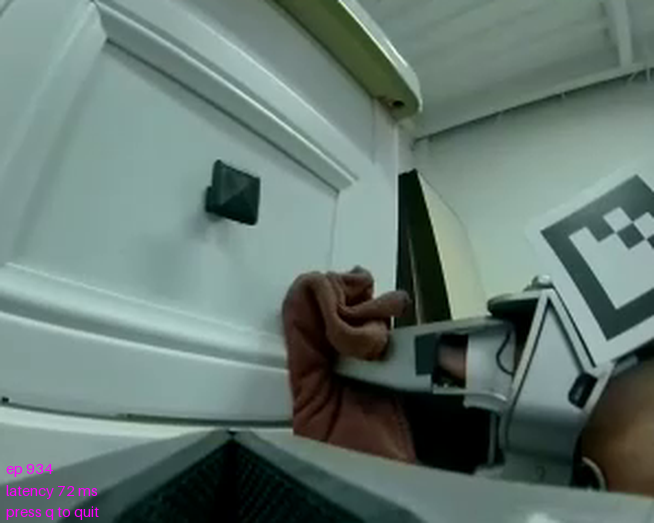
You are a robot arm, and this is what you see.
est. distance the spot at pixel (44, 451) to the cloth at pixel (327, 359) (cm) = 15
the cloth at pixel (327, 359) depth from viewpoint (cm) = 19
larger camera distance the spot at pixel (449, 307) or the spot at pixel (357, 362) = spot at pixel (449, 307)
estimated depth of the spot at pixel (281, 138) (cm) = 22
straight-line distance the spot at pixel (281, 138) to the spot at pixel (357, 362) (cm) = 15
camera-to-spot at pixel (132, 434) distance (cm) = 11
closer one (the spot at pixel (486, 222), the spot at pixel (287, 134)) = spot at pixel (287, 134)
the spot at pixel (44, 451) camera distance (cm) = 8
